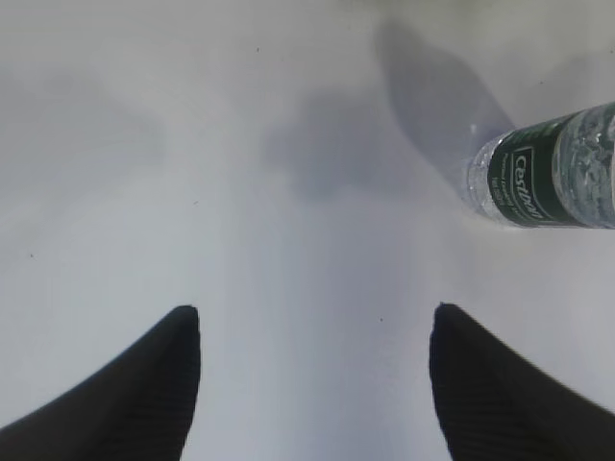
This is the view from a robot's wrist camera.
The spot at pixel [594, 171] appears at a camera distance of 8.1 inches.
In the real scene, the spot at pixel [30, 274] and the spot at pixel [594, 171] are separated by 11.0 inches, point to point.
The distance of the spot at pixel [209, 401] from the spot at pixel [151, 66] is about 7.6 inches.
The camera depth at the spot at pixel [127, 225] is 10.3 inches.
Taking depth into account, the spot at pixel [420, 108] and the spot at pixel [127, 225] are 7.5 inches apart.
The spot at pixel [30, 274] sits 10.0 inches from the camera.
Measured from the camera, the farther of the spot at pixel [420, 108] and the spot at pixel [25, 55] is the spot at pixel [420, 108].
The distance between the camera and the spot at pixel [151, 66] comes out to 10.5 inches.
